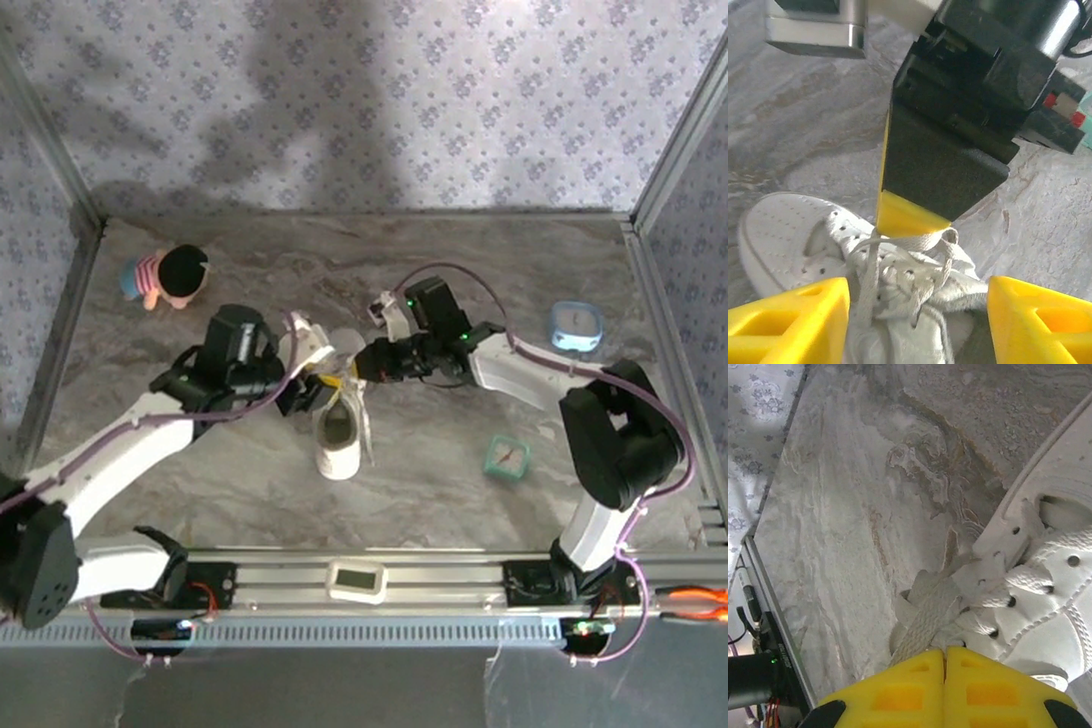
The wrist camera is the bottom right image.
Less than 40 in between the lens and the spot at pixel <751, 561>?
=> Yes.
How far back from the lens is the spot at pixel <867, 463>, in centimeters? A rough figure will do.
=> 35 cm.
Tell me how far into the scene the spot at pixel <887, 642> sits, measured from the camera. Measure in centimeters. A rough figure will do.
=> 29 cm.
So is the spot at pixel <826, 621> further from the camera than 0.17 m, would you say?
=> Yes.
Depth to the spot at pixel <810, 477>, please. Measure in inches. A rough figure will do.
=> 18 in.
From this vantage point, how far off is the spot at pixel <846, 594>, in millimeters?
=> 353 mm.
